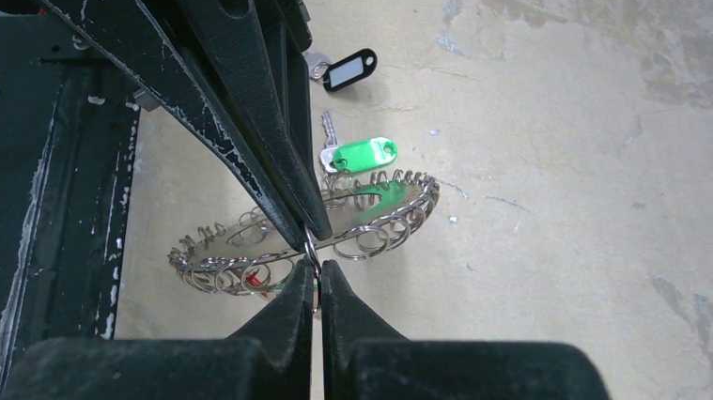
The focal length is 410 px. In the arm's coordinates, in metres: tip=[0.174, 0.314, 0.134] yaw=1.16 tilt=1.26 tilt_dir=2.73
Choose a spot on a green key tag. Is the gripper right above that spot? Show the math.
Green key tag: pixel (360, 156)
Spot straight below the gripper: (320, 317)
Offset right in the picture ≈ 0.028 m
Offset up in the picture ≈ 0.109 m
Picture right, in the arm's axes = (cos(yaw), sin(yaw)) = (cos(1.16), sin(1.16)) = (0.399, 0.917)
Picture up, in the arm's axes = (-sin(yaw), cos(yaw)) = (-0.917, 0.399)
Move = offset right * picture right + offset up * picture up = 0.028 * (0.399, 0.917) + 0.109 * (-0.917, 0.399) = (-0.089, 0.069) m
New position = tip + move = (0.174, 0.314) + (-0.089, 0.069) = (0.085, 0.383) m
Length of the move = sqrt((-0.089)^2 + 0.069^2) = 0.113 m
Lined up (within 0.02 m)? 0.113 >= 0.02, so no
